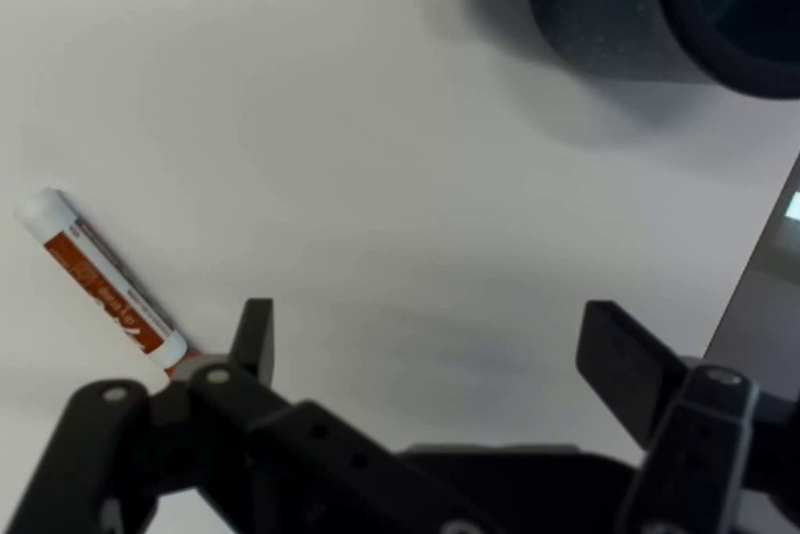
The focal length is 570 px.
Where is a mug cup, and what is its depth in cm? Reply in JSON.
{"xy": [625, 30], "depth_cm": 17.8}
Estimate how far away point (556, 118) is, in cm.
25.2
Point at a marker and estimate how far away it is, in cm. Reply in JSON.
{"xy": [107, 280], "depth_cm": 24.9}
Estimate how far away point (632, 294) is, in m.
0.284
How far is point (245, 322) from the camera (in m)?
0.139
